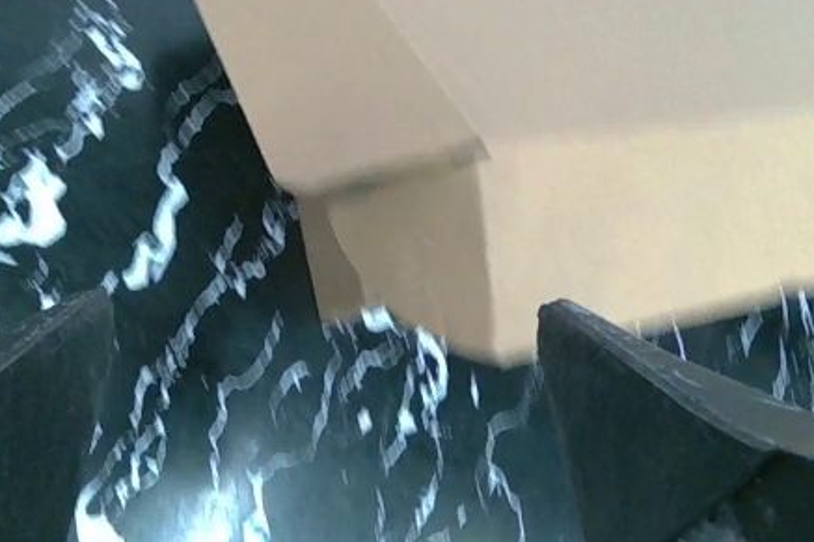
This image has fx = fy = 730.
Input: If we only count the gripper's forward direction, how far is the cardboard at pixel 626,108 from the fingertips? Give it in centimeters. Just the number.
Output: 9.4
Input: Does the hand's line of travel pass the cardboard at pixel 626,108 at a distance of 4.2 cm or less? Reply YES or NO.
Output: NO
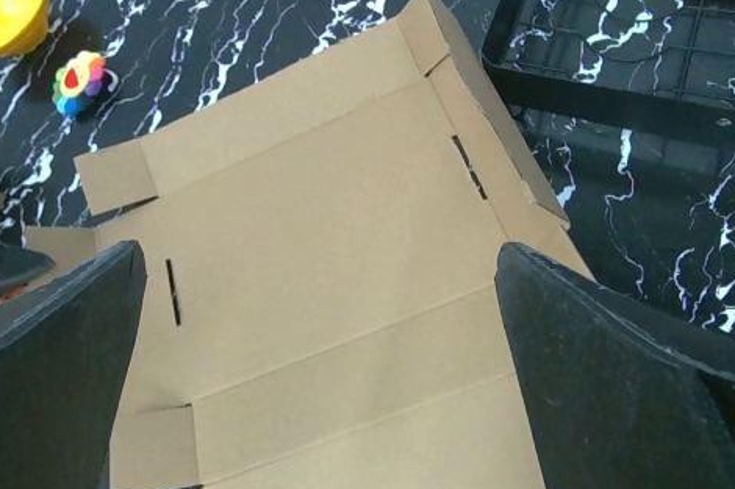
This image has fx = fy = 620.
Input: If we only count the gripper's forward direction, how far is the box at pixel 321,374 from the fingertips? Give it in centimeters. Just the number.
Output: 8.9
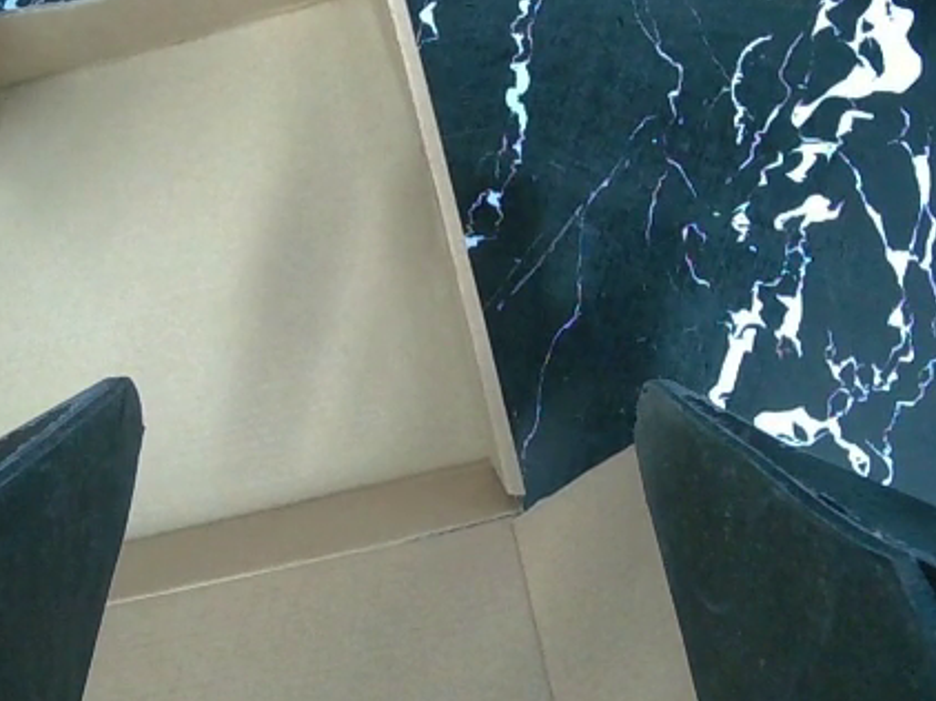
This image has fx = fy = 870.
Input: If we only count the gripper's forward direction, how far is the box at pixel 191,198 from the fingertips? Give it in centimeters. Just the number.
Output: 15.2
